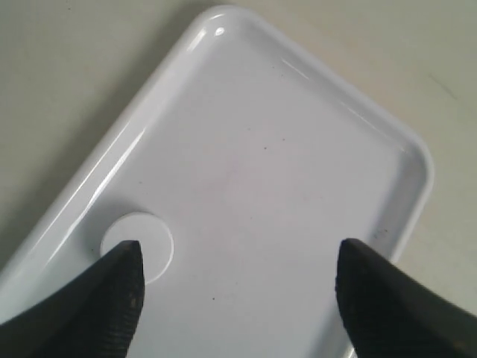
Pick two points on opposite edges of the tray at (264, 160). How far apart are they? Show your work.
Real size ≈ 18.6 cm
Edges: (99, 145), (341, 326)
Size in the image = √((341 − 99)² + (326 − 145)²) = 302 px
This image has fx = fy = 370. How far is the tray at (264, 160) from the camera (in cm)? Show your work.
Depth = focal length × real size / size in the image = 370 × 18.6 / 302 = 22.8 cm
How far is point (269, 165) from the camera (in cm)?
23.9
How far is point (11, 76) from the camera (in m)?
0.211
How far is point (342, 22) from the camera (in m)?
0.270
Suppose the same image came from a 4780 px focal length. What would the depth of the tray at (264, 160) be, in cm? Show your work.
Depth = focal length × real size / size in the image = 4780 × 18.6 / 302 = 294.4 cm
